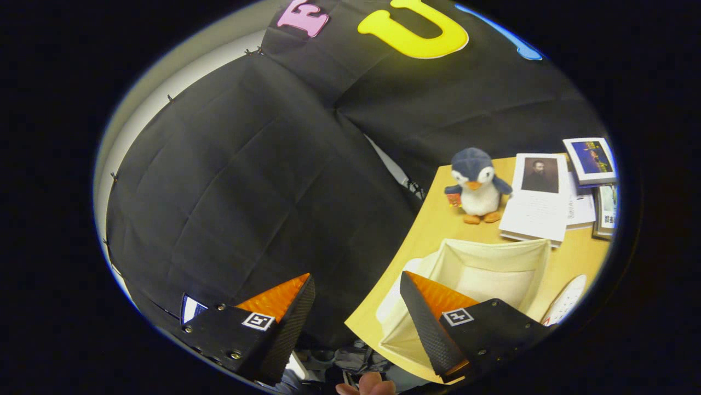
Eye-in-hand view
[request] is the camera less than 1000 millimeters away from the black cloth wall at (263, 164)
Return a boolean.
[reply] true
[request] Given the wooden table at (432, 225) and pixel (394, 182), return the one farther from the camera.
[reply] pixel (394, 182)
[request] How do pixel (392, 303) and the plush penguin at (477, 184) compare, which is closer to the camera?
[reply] the plush penguin at (477, 184)
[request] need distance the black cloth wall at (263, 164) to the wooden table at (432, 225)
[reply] 747 millimeters
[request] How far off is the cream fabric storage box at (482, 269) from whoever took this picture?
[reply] 310 millimeters
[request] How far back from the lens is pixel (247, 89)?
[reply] 618 millimeters
